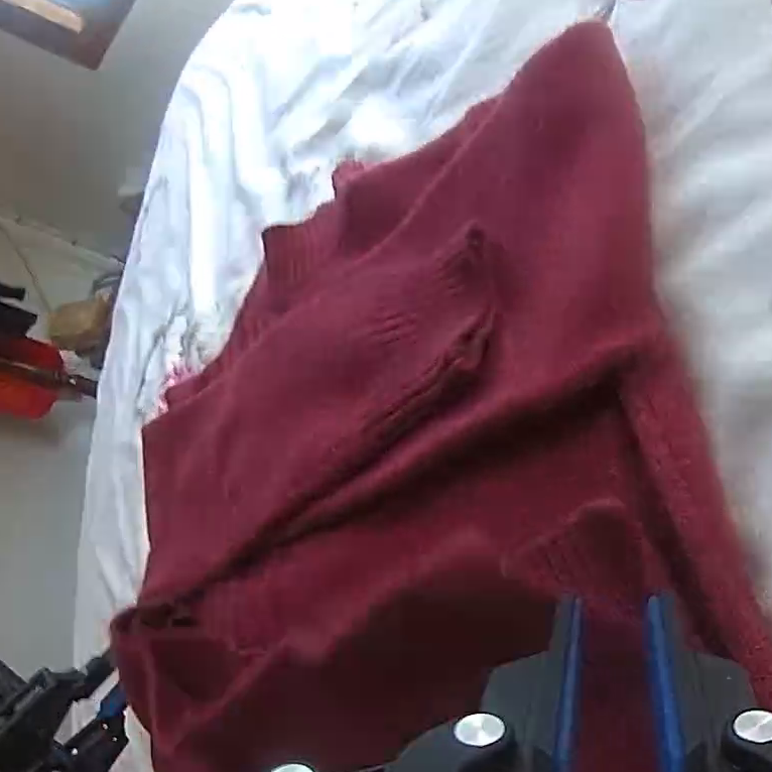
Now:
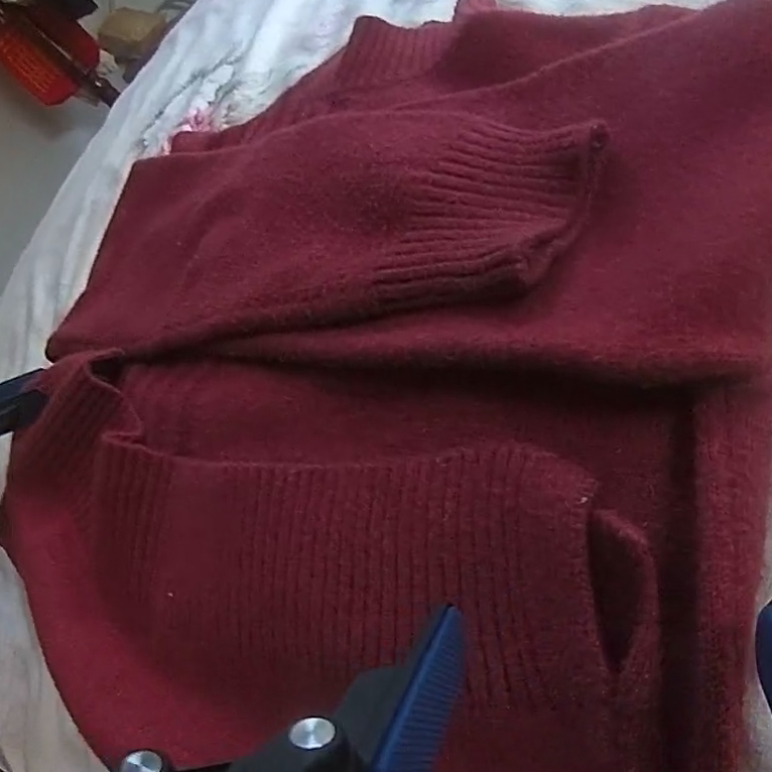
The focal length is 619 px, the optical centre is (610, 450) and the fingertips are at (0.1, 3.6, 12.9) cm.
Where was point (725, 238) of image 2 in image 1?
[588, 261]
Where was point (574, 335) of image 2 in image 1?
[516, 389]
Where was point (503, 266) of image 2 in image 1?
[448, 367]
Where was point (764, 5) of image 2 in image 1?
[548, 62]
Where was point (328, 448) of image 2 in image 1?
[391, 566]
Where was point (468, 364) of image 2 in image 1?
[456, 450]
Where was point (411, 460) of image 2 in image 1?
[447, 540]
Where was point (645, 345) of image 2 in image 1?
[562, 370]
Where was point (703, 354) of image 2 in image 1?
[603, 354]
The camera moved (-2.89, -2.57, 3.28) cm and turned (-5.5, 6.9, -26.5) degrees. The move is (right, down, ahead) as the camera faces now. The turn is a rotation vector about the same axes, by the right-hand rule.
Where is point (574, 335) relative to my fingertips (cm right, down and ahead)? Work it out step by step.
Same point in image 1: (516, 389)
Lens distortion: small
Without the rotation = (516, 389) rotated by (5.5, -6.9, 26.5) degrees = (491, 274)
Disparity in x = 491 − 574 = -83 px
Pixels from centre = 491 − 610 = -119 px
Depth = (focal length × move right − pixels from centre × move ahead) ÷ disparity = (619 × (-2.89) − (-119) × 3.28) ÷ (-83) = (-1788.91 − (-390.32)) ÷ (-83) = -1398.59 ÷ (-83) = 16.9 cm
Right of the camera = (x − centre x) × depth ÷ focal length = (574 − 610) × 16.9 ÷ 619 = -1.0 cm
Down from the camera = (y − centre y) × depth ÷ focal length = (335 − 450) × 16.9 ÷ 619 = -3.1 cm
Offset = (right, down, depth) − fingertips = (-1.0, -3.1, 16.9) − (0.1, 3.6, 12.9) = (-1.1, -6.7, 4.0) cm
Between the fingers? no
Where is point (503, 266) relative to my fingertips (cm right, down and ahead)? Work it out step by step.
Same point in image 1: (448, 367)
Lens distortion: small
Without the rotation = (448, 367) rotated by (5.5, -6.9, 26.5) degrees = (436, 218)
Disparity in x = 436 − 503 = -67 px
Pixels from centre = 436 − 610 = -174 px
Depth = (focal length × move right − pixels from centre × move ahead) ÷ disparity = (619 × (-2.89) − (-174) × 3.28) ÷ (-67) = (-1788.91 − (-570.72)) ÷ (-67) = -1218.19 ÷ (-67) = 18.2 cm
Right of the camera ≈ -3.3 cm
Down from the camera ≈ -5.6 cm
Offset = (right, down, depth) − fingertips = (-3.3, -5.6, 18.2) − (0.1, 3.6, 12.9) = (-3.4, -9.2, 5.3) cm
Between the fingers? no
